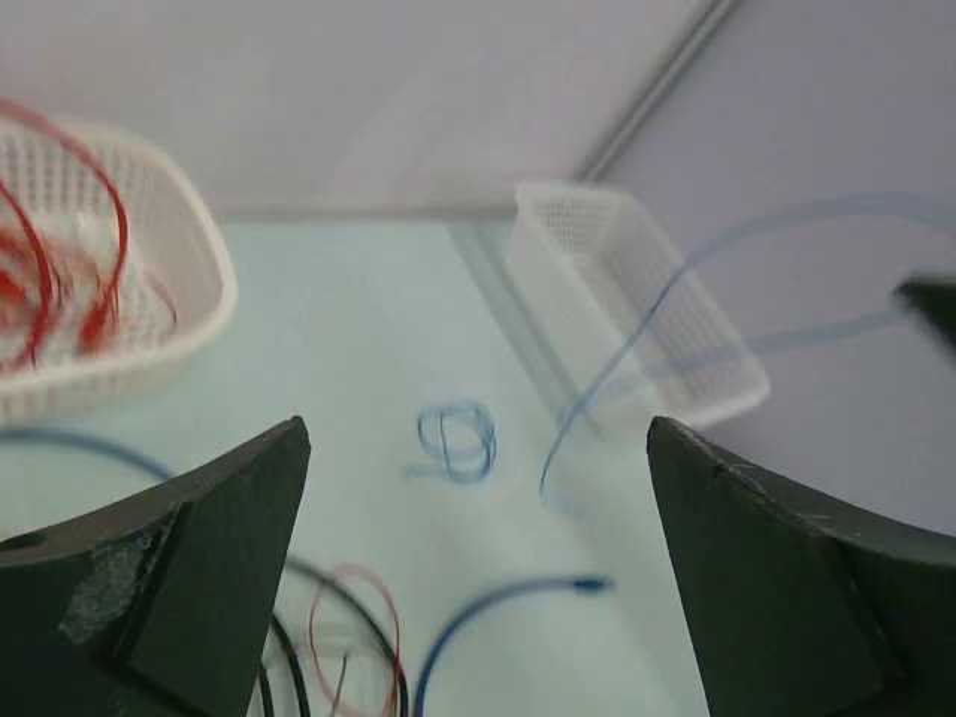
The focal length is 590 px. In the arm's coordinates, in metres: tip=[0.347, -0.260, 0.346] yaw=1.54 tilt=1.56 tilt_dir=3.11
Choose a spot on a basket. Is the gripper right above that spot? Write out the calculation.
Basket: pixel (177, 269)
Where the gripper would land: (240, 675)
Offset right in the picture ≈ -0.133 m
Offset up in the picture ≈ 0.298 m
Picture right, in the arm's axes = (cos(yaw), sin(yaw)) = (cos(1.54), sin(1.54)) = (0.031, 1.000)
Picture up, in the arm's axes = (-sin(yaw), cos(yaw)) = (-1.000, 0.031)
Move = offset right × picture right + offset up × picture up = -0.133 × (0.031, 1.000) + 0.298 × (-1.000, 0.031) = (-0.302, -0.124) m
New position = tip + move = (0.347, -0.260) + (-0.302, -0.124) = (0.045, -0.384) m
Length of the move = √((-0.302)² + (-0.124)²) = 0.326 m
Lined up (within 0.02 m)? 0.326 ≥ 0.02, so no
